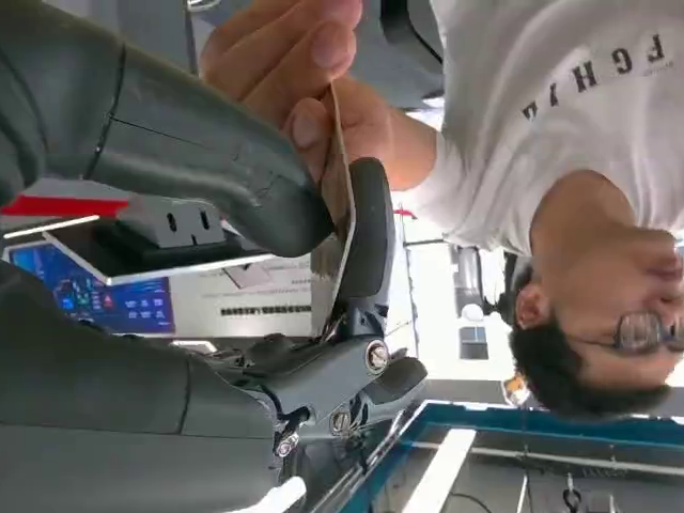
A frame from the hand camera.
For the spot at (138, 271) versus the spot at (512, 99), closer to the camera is the spot at (512, 99).
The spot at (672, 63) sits 23.0 in from the camera.
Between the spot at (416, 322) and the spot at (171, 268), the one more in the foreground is the spot at (171, 268).
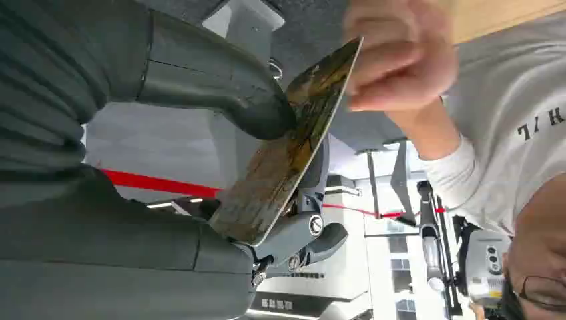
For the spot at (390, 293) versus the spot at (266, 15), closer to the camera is the spot at (266, 15).
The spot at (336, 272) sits 163.9 in from the camera.
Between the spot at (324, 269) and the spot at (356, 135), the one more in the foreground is the spot at (356, 135).
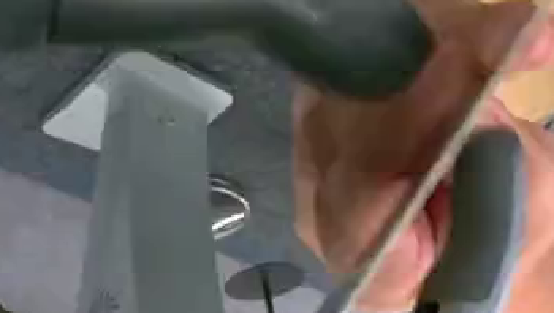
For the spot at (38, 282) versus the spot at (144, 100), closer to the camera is the spot at (144, 100).
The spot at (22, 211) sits 71.9 in from the camera.
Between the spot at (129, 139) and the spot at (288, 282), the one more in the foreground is the spot at (129, 139).
